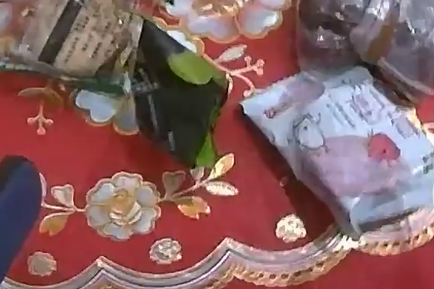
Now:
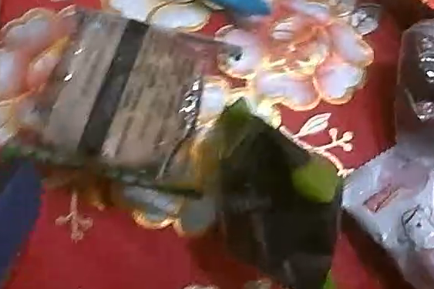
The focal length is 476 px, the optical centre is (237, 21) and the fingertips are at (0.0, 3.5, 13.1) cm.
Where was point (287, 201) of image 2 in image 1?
[168, 82]
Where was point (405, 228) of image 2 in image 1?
[294, 131]
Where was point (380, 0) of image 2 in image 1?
out of view
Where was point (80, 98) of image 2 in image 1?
[44, 26]
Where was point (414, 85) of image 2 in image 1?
[307, 15]
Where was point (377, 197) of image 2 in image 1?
[275, 108]
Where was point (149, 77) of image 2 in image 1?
[93, 10]
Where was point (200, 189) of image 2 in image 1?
[121, 87]
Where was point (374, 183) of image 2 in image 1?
[276, 98]
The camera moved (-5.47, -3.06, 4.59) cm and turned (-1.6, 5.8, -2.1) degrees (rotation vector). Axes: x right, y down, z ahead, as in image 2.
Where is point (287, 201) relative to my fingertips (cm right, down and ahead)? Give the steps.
Same point in image 1: (168, 82)
Lens distortion: large, but it mostly cancels out here
With the camera's turn undone = (168, 82) rotated by (1.6, -5.8, 2.1) degrees = (116, 66)
Shift in x = 116 − 287 = -171 px
Pixels from centre = 116 − 237 = -121 px
Depth = (focal length × move right − pixels from centre × move ahead) / shift = (476 × (-5.47) − (-121) × 4.59) / (-171) = (-2603.72 − (-555.39)) / (-171) = -2048.33 / (-171) = 12.0 cm
Right of the camera ≈ 1.3 cm
Down from the camera ≈ 4.8 cm
From the fingertips = (right, down, depth) − fingertips = (1.3, 4.8, 12.0) − (0.0, 3.5, 13.1) = (1.3, 1.3, -1.1) cm
Would closing now pinch that exact spot? yes
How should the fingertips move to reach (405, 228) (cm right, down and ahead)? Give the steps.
Same point in image 1: (294, 131)
Lens distortion: too large to triangulate
Depth by eye ≈ 14.3 cm
Right of the camera ≈ 5.7 cm
Down from the camera ≈ 7.0 cm
From the fingertips = (right, down, depth) − fingertips = (5.7, 7.0, 14.3) − (0.0, 3.5, 13.1) = (5.7, 3.5, 1.2) cm
Would closing now pinch that exact spot? no
